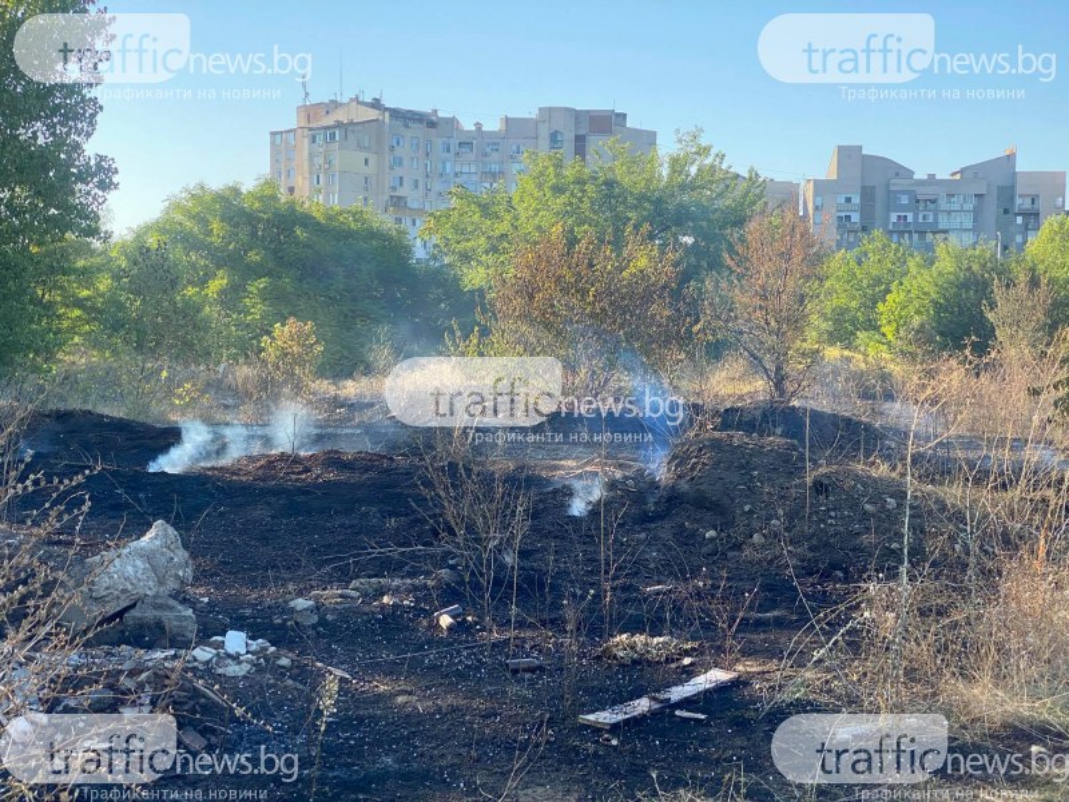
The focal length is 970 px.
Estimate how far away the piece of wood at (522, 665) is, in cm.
544.1
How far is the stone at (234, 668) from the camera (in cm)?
505.9
